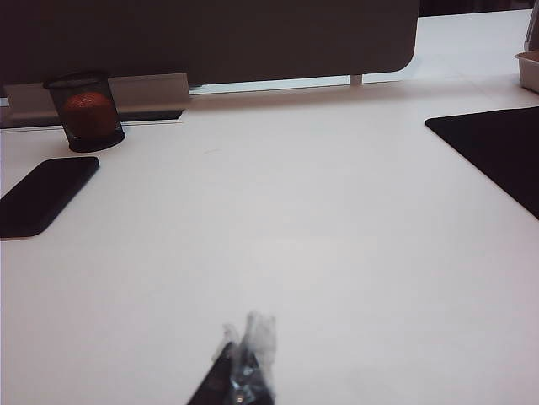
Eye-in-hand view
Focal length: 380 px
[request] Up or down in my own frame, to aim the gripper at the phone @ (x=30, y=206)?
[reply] The gripper should go down.
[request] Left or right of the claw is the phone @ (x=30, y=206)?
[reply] Looks like left.
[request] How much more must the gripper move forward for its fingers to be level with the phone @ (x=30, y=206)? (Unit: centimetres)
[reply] Estimated 29.6cm.
